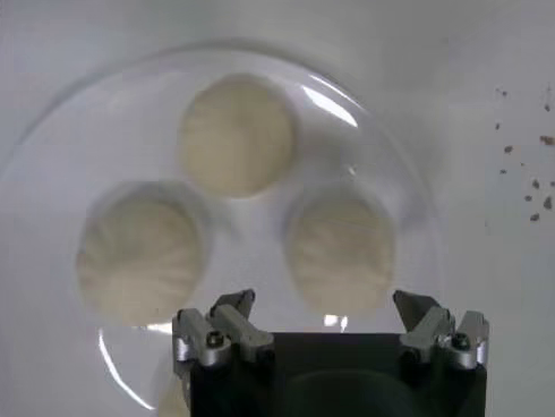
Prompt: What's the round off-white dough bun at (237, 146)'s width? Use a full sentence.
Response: Edge to edge, the round off-white dough bun at (237, 146) spans 8.7 centimetres.

